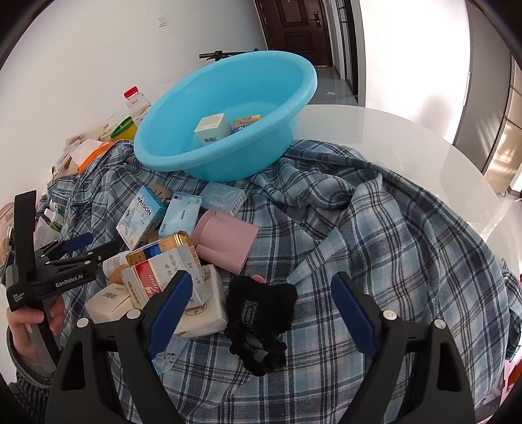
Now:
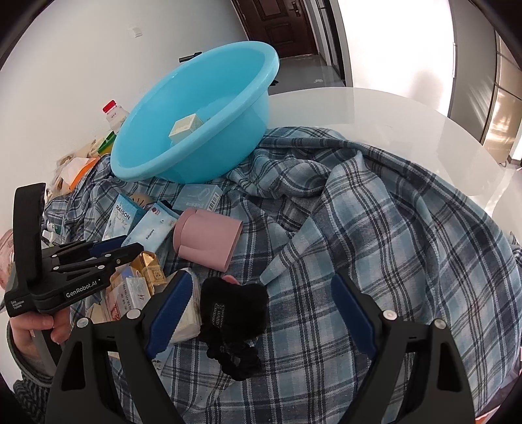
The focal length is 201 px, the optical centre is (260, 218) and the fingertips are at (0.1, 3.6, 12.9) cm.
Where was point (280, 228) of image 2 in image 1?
[306, 235]
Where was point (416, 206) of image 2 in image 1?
[423, 227]
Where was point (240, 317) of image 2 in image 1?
[272, 314]
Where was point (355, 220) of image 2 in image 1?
[373, 235]
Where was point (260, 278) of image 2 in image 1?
[287, 279]
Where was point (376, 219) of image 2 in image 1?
[391, 235]
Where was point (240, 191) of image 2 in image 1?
[266, 196]
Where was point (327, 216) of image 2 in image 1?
[351, 229]
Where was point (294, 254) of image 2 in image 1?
[320, 259]
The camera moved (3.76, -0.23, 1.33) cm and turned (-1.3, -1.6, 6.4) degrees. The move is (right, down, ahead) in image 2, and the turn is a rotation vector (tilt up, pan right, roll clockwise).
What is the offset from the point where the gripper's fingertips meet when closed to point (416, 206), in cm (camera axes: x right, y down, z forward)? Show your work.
In image 1: (423, 227)
Lens distortion: too large to triangulate
Depth by eye ≈ 15.9 cm
Right of the camera ≈ 15.9 cm
Down from the camera ≈ -1.3 cm
Offset = (right, down, depth) - fingertips = (15.9, -1.3, 15.9) - (0.1, 3.6, 12.9) = (15.8, -4.9, 3.0) cm
Between the fingers? no
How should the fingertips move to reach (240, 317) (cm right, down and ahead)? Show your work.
In image 1: (272, 314)
Lens distortion: small
With the camera's turn undone = (272, 314) rotated by (1.3, 1.6, -6.4) degrees = (288, 307)
Parallax in x = 288 - 240 = 48 px
Pixels from centre = 288 - 260 = 28 px
Depth = (focal length × move right - pixels from centre × move ahead) / parallax = (201 × 3.76 - 28 × 1.33) / 48 = (755.76 - 37.24) / 48 = 718.52 / 48 = 15.0 cm
Right of the camera ≈ -1.6 cm
Down from the camera ≈ 8.1 cm
Offset = (right, down, depth) - fingertips = (-1.6, 8.1, 15.0) - (0.1, 3.6, 12.9) = (-1.7, 4.5, 2.1) cm
Between the fingers? no
